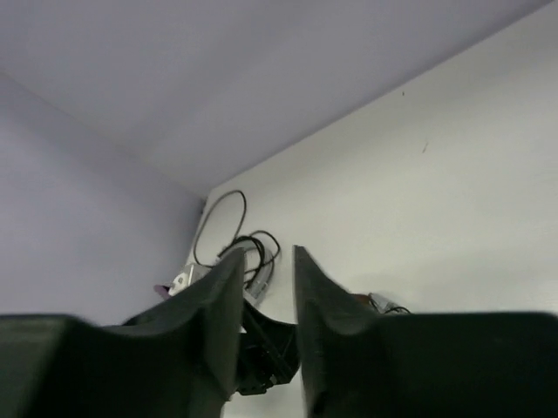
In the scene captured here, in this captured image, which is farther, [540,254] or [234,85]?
[234,85]

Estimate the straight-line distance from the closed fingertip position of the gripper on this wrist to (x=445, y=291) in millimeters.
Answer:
324

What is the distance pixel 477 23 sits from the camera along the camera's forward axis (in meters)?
0.565

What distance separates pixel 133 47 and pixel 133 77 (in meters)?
0.076

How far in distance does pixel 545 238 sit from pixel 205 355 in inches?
15.84

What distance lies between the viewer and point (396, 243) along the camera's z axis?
479 mm

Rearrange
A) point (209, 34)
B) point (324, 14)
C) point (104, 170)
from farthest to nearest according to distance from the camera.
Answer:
point (104, 170) > point (209, 34) > point (324, 14)

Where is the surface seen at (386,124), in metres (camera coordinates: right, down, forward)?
(0.192, -0.157, 0.623)

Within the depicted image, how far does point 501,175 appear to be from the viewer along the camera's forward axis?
0.420 metres

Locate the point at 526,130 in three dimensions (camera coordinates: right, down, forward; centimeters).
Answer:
(30.8, -10.2, 42.7)

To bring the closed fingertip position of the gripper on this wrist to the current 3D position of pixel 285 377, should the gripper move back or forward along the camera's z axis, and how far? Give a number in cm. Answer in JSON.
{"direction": "forward", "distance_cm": 19.4}

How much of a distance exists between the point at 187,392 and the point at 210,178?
97.7 cm

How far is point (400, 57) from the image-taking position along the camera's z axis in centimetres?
63.2

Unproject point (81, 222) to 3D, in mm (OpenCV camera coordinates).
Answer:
(-477, 27, 819)

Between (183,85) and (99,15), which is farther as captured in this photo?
(183,85)

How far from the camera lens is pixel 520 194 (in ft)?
1.283

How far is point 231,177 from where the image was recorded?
0.992 meters

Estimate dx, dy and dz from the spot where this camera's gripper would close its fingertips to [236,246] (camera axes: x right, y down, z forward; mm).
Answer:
(-86, 54, 567)

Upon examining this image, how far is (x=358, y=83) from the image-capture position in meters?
0.688

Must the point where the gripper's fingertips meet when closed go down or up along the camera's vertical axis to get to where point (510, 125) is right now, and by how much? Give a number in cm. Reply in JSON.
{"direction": "up", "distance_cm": 13.1}

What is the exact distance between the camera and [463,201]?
43.8 cm

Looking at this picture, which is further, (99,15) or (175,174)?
(175,174)

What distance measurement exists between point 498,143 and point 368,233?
210 millimetres

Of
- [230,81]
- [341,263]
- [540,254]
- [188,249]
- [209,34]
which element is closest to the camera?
[540,254]

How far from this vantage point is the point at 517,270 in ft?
1.165

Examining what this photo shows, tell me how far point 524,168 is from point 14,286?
35.35 inches

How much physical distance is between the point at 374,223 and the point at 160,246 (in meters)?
0.640
